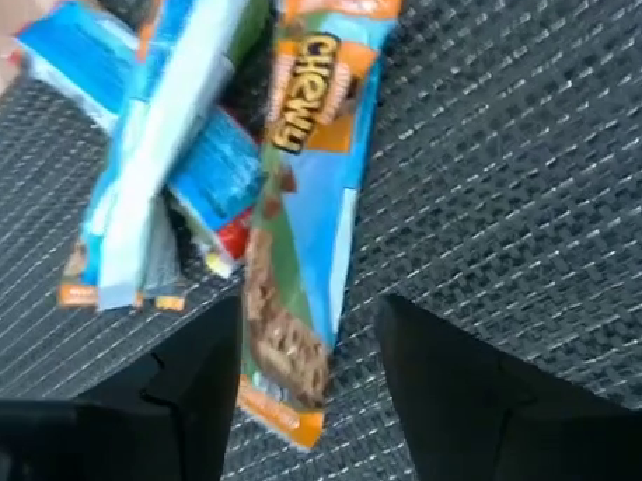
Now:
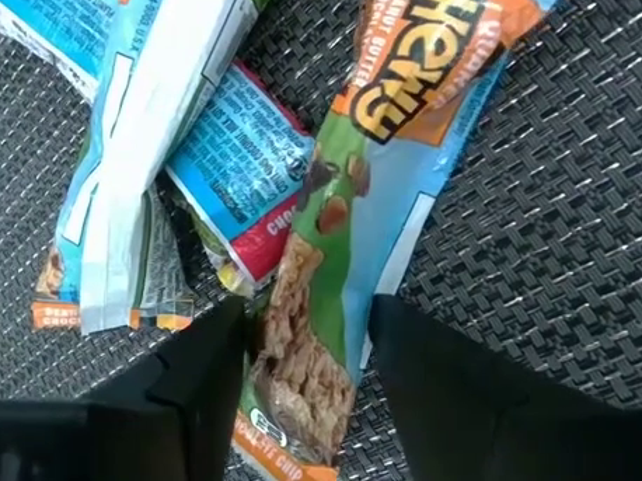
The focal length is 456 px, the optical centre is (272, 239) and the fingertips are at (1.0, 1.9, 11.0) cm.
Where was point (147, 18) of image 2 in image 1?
[157, 74]
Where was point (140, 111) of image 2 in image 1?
[151, 140]
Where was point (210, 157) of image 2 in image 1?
[201, 172]
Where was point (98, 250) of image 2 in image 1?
[115, 243]
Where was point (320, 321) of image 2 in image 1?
[287, 292]
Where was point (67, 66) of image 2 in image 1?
[91, 103]
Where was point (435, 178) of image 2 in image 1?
[352, 175]
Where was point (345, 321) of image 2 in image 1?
[307, 291]
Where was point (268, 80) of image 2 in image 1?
[240, 113]
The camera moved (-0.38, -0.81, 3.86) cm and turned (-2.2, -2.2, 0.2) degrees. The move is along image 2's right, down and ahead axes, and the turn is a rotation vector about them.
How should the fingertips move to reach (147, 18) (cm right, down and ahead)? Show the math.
In image 1: (157, 74)
Lens distortion: small
Corrected for the turn = (157, 74) rotated by (2.2, 2.2, -0.2) degrees = (173, 56)
Shift in y = 56 - 18 = 38 px
Pixels from centre = 56 - 239 = -183 px
Depth = (focal length * move down - pixels from centre * move ahead) / shift = (456 * (-0.81) - (-183) * 3.86) / 38 = (-369.36 - (-706.38)) / 38 = 337.02 / 38 = 8.9 cm
Right of the camera = (x - centre x) * depth / focal length = (147 - 272) * 8.9 / 456 = -2.4 cm
Down from the camera = (y - centre y) * depth / focal length = (18 - 239) * 8.9 / 456 = -4.3 cm
From the fingertips = (right, down, depth) - fingertips = (-2.4, -4.3, 8.9) - (1.0, 1.9, 11.0) = (-3.4, -6.2, -2.1) cm
Between the fingers? no
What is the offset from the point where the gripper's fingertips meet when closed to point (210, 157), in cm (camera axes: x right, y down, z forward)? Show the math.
In image 1: (201, 172)
Lens distortion: small
Corrected for the turn = (201, 172) rotated by (2.2, 2.2, -0.2) degrees = (218, 155)
Shift in x = 218 - 210 = 8 px, too small to triangulate
Estimated depth ~ 9.6 cm
Right of the camera = (x - centre x) * depth / focal length = (210 - 272) * 9.6 / 456 = -1.3 cm
Down from the camera = (y - centre y) * depth / focal length = (157 - 239) * 9.6 / 456 = -1.7 cm
From the fingertips = (right, down, depth) - fingertips = (-1.3, -1.7, 9.6) - (1.0, 1.9, 11.0) = (-2.3, -3.6, -1.4) cm
Between the fingers? no
